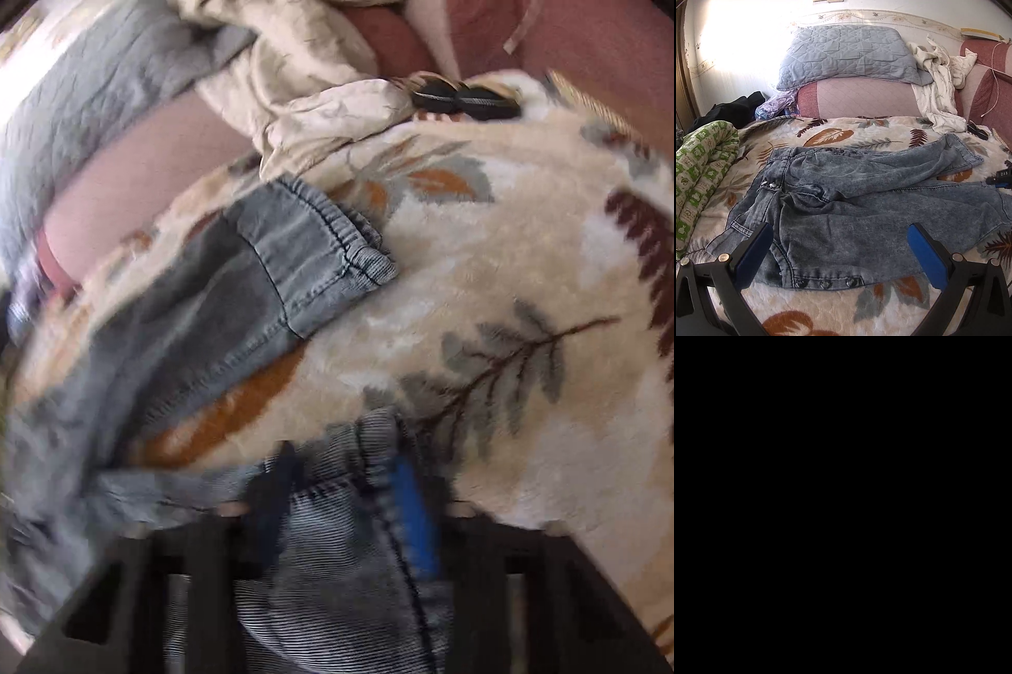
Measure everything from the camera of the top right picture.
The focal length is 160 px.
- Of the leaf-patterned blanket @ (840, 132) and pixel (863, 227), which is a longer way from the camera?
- the leaf-patterned blanket @ (840, 132)
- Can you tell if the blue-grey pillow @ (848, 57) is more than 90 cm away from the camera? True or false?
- false
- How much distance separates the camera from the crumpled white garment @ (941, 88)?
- ~52.3 cm
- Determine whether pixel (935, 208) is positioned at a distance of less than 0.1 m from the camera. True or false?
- false
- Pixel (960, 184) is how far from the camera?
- ~28.4 cm
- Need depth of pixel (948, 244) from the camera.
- ~18.3 cm
